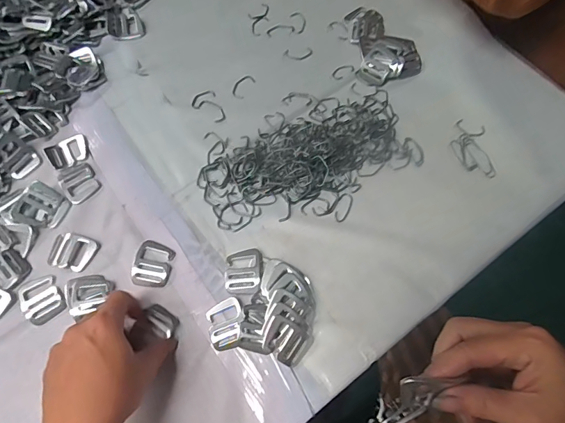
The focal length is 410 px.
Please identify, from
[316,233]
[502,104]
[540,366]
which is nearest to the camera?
[540,366]

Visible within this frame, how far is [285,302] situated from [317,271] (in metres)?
0.049

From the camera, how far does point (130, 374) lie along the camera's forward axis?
1.016ft

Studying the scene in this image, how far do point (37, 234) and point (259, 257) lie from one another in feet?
0.761

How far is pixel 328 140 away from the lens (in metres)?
0.453

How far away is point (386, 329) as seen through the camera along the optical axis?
0.389 m

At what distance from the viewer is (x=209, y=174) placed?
0.449 meters

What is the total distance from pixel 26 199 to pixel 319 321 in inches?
12.83

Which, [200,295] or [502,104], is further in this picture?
[502,104]

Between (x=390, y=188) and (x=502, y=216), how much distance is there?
0.120 m

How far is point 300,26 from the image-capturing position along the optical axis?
0.532 m

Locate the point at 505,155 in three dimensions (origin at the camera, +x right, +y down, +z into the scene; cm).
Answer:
(24.8, -6.2, 45.1)

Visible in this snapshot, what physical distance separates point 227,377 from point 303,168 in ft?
0.730

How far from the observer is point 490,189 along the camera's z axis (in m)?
0.444

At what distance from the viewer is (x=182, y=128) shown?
0.473 metres

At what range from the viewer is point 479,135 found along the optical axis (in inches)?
18.39

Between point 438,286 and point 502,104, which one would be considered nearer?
point 438,286

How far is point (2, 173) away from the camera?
1.450 feet

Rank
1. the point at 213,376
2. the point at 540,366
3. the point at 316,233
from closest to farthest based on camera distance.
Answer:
1. the point at 540,366
2. the point at 213,376
3. the point at 316,233

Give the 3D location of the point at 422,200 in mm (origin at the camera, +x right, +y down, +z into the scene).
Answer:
(154, -13, 447)

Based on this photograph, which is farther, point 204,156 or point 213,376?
point 204,156

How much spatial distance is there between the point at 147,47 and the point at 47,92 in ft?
0.432

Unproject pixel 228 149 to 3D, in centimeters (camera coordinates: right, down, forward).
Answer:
(-6.1, -7.1, 46.0)
